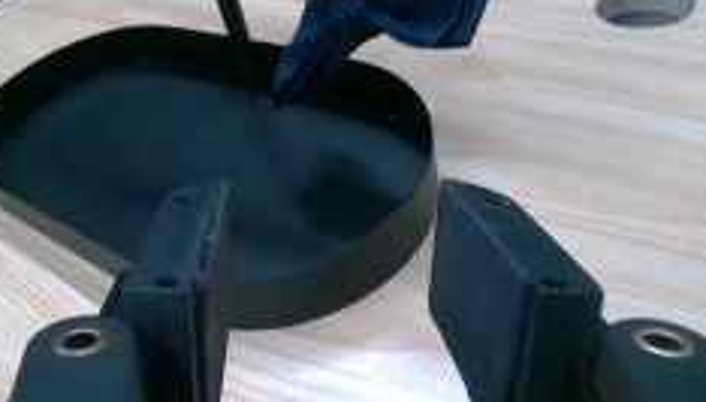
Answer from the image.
**Question:** Give me the depth of the point at (460, 343).
**Answer:** approx. 9.7 centimeters

**Question:** Give me the depth of the point at (34, 173).
**Answer:** approx. 37.1 centimeters

**Question:** Give me the depth of the point at (324, 397).
**Answer:** approx. 23.4 centimeters

**Question:** Give me the depth of the point at (25, 309).
**Answer:** approx. 29.1 centimeters

